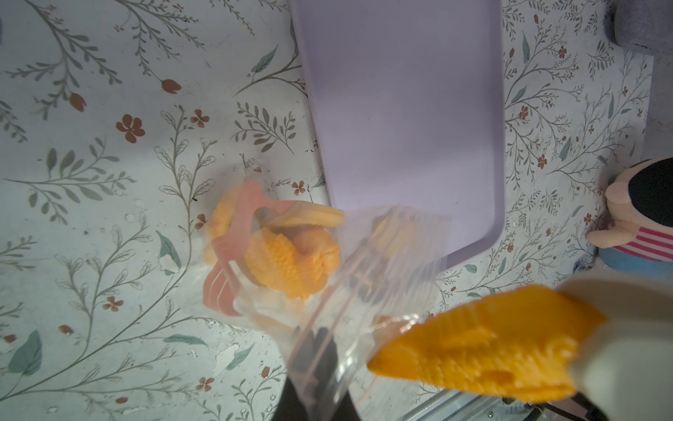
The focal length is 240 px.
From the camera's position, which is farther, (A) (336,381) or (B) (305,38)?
(B) (305,38)

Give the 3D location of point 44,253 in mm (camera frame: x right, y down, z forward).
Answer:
(-190, 29, 161)

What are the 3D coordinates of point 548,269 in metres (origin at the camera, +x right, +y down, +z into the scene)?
(0.344, 0.086, 0.354)

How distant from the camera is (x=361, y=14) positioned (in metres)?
0.199

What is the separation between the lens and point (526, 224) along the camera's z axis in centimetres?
32.0

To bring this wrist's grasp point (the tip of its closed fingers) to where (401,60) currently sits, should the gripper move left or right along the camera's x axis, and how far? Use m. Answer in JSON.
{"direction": "right", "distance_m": 0.075}

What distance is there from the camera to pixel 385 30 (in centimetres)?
20.8

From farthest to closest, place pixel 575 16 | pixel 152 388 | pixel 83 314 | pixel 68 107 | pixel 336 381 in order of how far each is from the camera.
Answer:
pixel 575 16 > pixel 152 388 > pixel 83 314 > pixel 68 107 > pixel 336 381

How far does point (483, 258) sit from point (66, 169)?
0.416 m

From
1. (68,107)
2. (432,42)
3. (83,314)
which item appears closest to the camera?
(68,107)

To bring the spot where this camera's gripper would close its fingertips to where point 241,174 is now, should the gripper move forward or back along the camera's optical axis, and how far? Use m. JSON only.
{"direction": "forward", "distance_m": 0.096}

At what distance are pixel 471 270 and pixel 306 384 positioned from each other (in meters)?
0.305

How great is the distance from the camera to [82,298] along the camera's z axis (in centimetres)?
17.3

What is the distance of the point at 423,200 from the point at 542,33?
0.234 metres

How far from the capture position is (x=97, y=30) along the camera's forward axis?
151 millimetres

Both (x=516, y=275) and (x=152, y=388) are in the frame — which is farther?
(x=516, y=275)

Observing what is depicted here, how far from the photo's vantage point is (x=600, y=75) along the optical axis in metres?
0.319

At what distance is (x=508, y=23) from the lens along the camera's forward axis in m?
0.253

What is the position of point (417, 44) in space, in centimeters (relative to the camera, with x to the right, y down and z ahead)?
(9.0, -14.3, 21.9)

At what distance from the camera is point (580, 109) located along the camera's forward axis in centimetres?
31.7

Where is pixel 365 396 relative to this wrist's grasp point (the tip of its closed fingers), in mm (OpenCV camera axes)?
(53, 156, 180)

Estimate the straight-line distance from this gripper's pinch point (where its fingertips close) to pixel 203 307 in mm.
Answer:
147

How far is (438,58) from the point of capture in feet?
0.751

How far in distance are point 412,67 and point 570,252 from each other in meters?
0.385

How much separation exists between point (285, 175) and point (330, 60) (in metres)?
0.098

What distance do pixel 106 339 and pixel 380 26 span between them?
0.328 m

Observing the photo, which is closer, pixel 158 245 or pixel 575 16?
pixel 158 245
